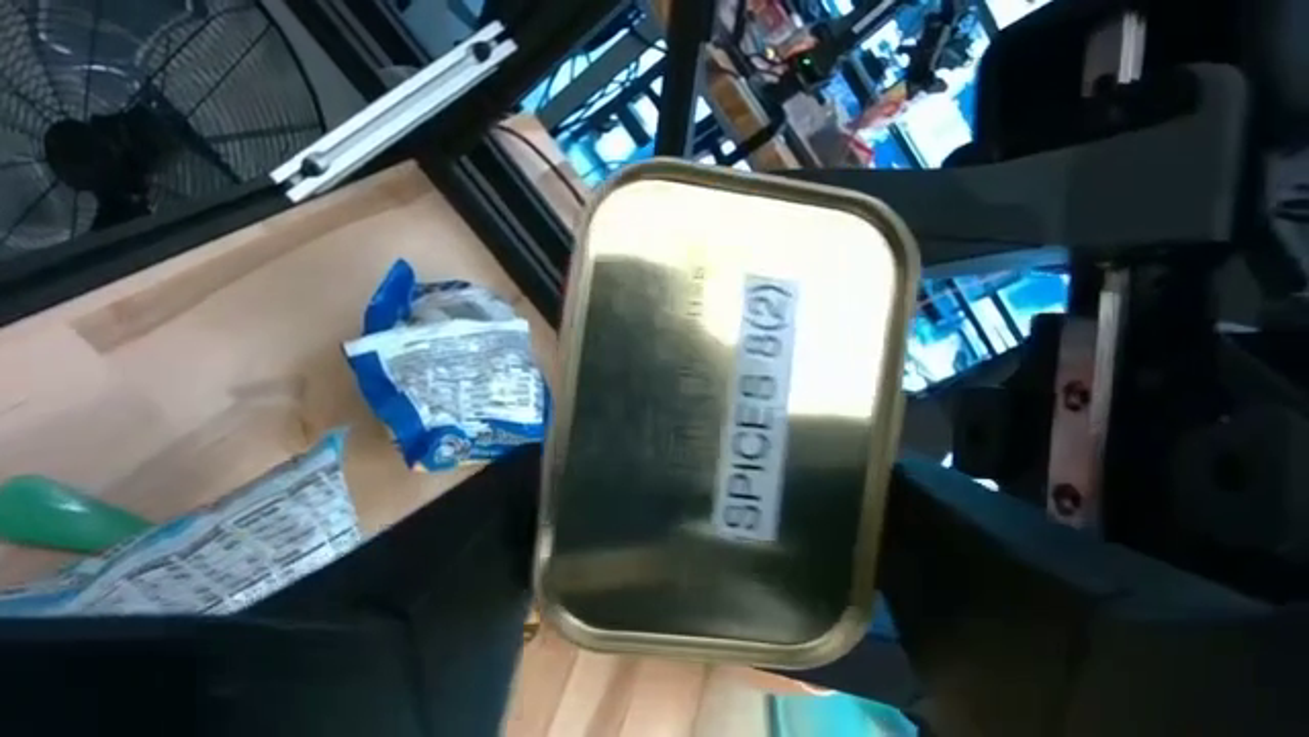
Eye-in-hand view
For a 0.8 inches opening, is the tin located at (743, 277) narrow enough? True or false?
False.

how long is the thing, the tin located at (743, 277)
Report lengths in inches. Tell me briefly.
It comes to about 2.6 inches.

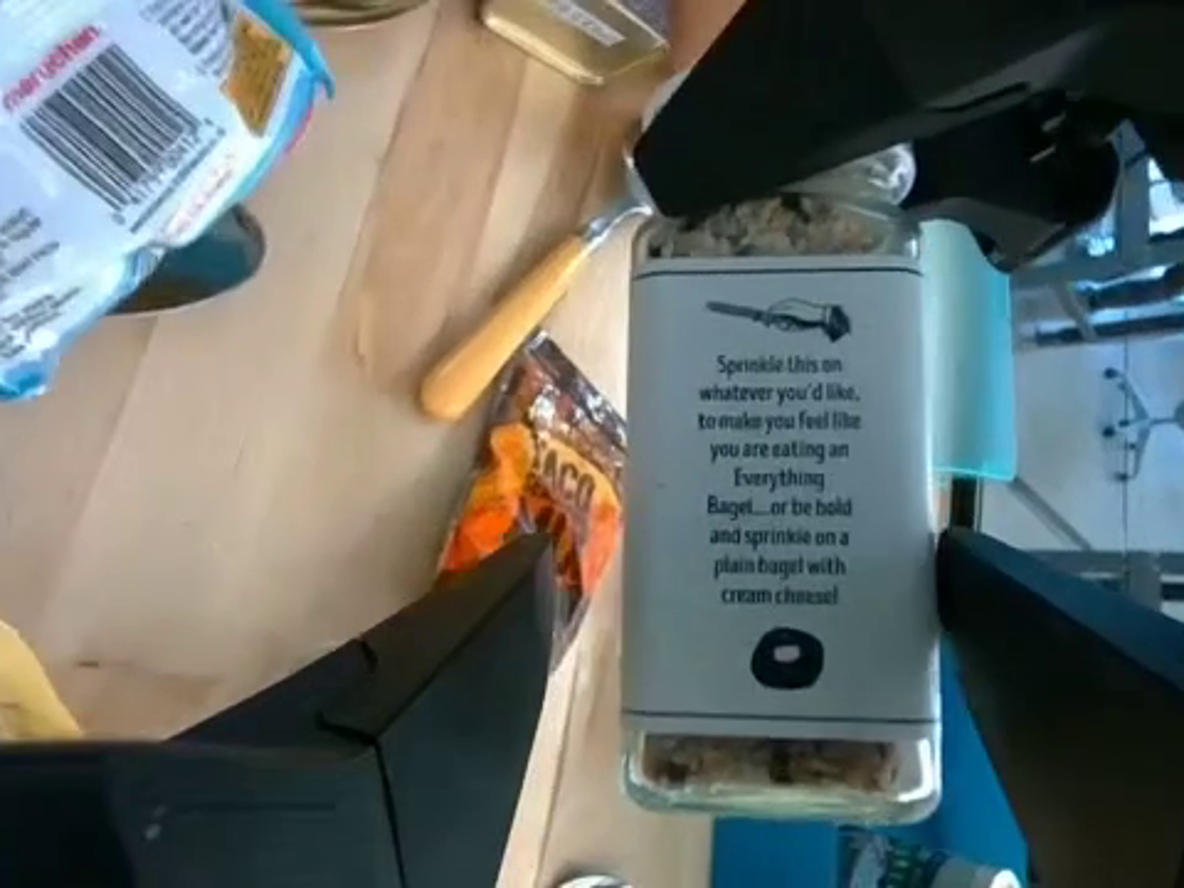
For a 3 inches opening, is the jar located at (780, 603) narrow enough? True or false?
True.

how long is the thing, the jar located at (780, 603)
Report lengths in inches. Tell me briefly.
It comes to about 3.2 inches.

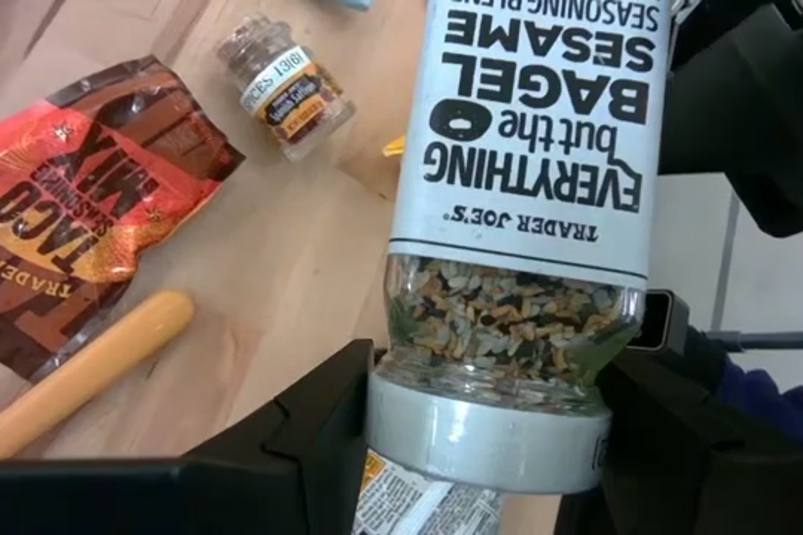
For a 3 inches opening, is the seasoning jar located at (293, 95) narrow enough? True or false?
True.

